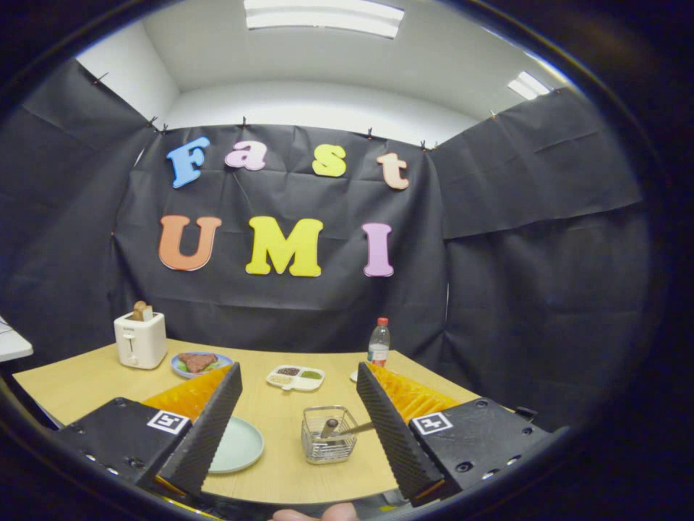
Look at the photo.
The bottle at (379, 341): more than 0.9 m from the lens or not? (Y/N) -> N
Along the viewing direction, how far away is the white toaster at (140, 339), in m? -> 0.394
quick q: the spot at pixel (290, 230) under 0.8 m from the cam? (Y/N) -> N
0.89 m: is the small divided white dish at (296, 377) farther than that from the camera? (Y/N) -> N
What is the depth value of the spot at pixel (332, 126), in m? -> 1.233
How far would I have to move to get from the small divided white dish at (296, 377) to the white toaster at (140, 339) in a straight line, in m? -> 0.463
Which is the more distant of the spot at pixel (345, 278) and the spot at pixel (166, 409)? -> spot at pixel (345, 278)
